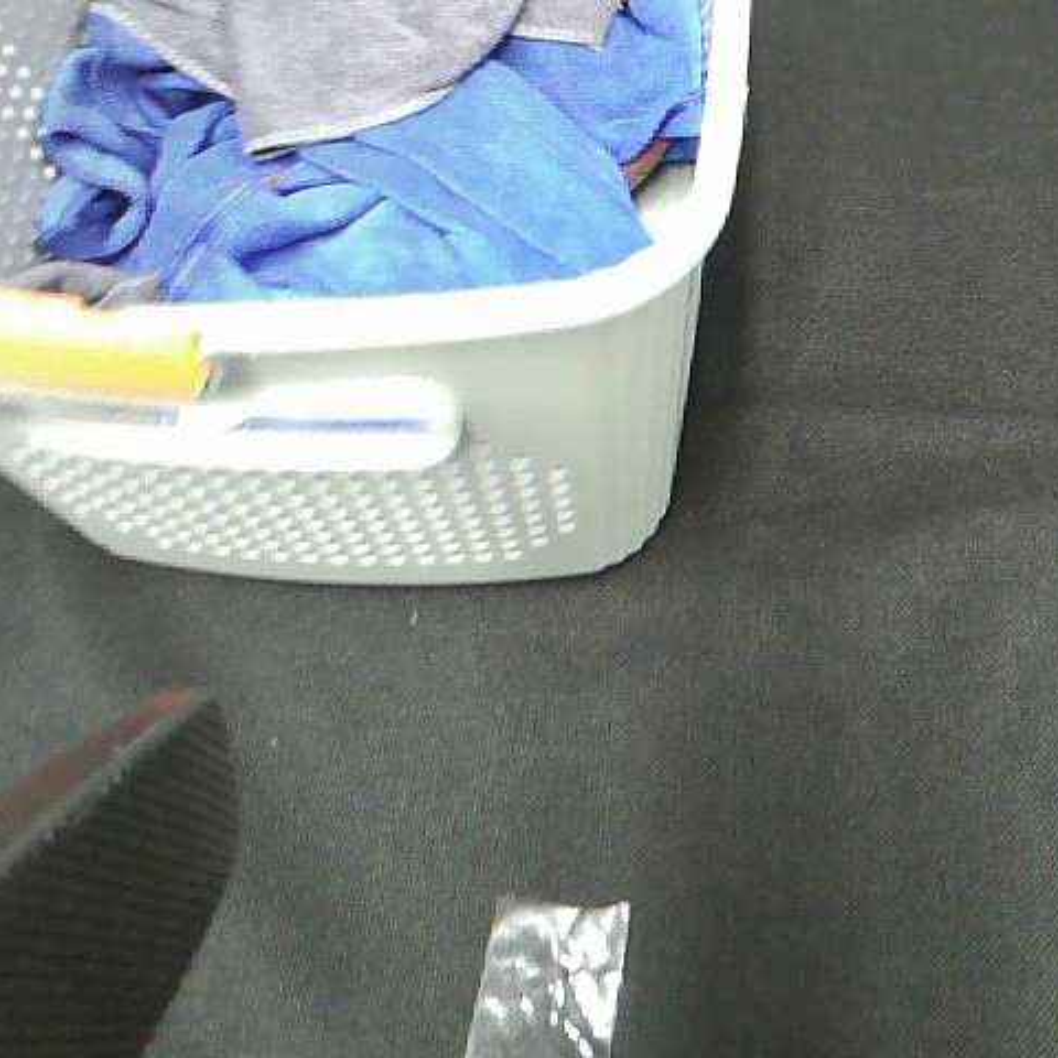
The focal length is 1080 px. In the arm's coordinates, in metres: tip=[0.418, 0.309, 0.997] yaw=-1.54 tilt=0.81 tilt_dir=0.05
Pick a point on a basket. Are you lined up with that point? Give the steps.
Basket: pixel (404, 472)
Spot straight below the gripper: (659, 923)
Gap right in the image ≈ -0.076 m
Gap up in the image ≈ 0.114 m
Image right, in the arm's axes = (cos(yaw), sin(yaw)) = (cos(-1.54), sin(-1.54)) = (0.031, -1.000)
Image up, in the arm's axes = (-sin(yaw), cos(yaw)) = (1.000, 0.031)
Move = gap right * image right + gap up * image up = -0.076 * (0.031, -1.000) + 0.114 * (1.000, 0.031) = (0.112, 0.080) m
Goal = tip + move = (0.418, 0.309) + (0.112, 0.080) = (0.530, 0.389) m
Distance to move = sqrt(0.112^2 + 0.080^2) = 0.138 m
Lined up (within 0.02 m)? 0.138 >= 0.02, so no
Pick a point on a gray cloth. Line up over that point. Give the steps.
Gray cloth: pixel (338, 54)
Spot straight below the gripper: (659, 923)
Gap right in the image ≈ -0.134 m
Gap up in the image ≈ 0.326 m
Image right, in the arm's axes = (cos(yaw), sin(yaw)) = (cos(-1.54), sin(-1.54)) = (0.031, -1.000)
Image up, in the arm's axes = (-sin(yaw), cos(yaw)) = (1.000, 0.031)
Move = gap right * image right + gap up * image up = -0.134 * (0.031, -1.000) + 0.326 * (1.000, 0.031) = (0.322, 0.144) m
Goal = tip + move = (0.418, 0.309) + (0.322, 0.144) = (0.740, 0.453) m
Distance to move = sqrt(0.322^2 + 0.144^2) = 0.353 m
Already lined up (within 0.02 m)? 0.353 >= 0.02, so no
